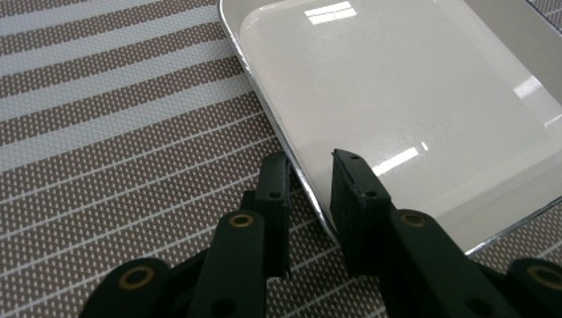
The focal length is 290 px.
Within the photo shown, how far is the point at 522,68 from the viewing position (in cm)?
14.8

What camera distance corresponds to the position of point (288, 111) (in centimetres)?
12.7

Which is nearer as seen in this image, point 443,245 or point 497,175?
point 443,245

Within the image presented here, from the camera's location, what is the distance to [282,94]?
0.130m

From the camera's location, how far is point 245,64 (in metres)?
0.119

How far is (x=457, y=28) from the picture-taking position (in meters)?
0.159

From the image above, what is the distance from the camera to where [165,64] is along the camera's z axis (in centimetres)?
13.2

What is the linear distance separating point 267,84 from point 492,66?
0.120 metres

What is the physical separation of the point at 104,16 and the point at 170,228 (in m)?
0.112

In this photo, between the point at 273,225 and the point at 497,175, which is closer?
the point at 273,225

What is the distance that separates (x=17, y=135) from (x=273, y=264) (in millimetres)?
115

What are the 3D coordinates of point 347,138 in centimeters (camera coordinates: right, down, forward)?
(2.9, -0.9, 12.5)

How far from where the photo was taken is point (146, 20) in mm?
141

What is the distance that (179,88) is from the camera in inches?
5.02

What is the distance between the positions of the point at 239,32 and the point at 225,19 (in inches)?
0.44

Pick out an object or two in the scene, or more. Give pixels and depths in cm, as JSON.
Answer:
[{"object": "white dish", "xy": [411, 100], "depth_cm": 13.6}, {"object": "striped mat", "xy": [119, 133], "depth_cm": 11.7}]

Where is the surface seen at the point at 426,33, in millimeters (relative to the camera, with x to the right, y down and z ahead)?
(78, -68, 155)
